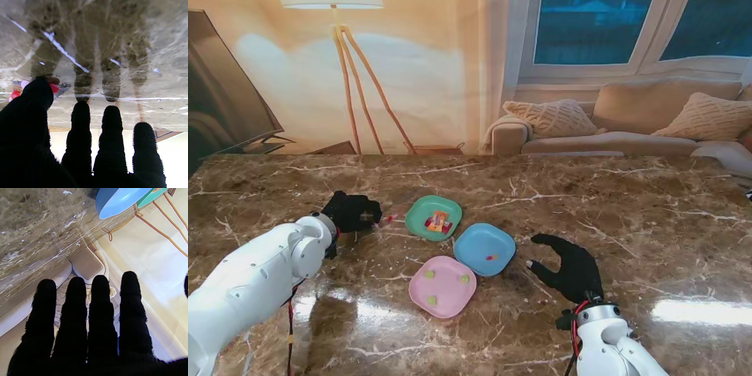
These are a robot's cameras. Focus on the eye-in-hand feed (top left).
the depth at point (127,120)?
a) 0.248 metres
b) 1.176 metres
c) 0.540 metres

a

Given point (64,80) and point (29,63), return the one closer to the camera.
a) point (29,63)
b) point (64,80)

a

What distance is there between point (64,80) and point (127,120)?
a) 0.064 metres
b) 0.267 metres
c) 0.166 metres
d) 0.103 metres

c

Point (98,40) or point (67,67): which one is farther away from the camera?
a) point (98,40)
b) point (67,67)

b

